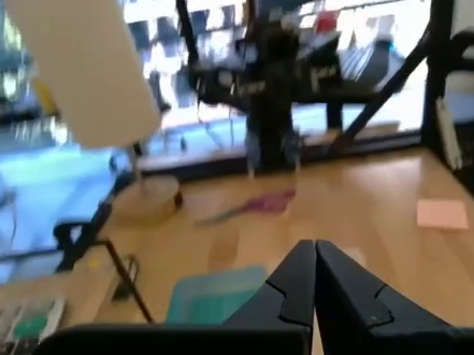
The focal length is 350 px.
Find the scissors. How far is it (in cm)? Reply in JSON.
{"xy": [272, 203], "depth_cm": 68.8}
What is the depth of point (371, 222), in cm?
59.6
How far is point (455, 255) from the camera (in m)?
0.50
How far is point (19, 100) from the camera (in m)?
2.17
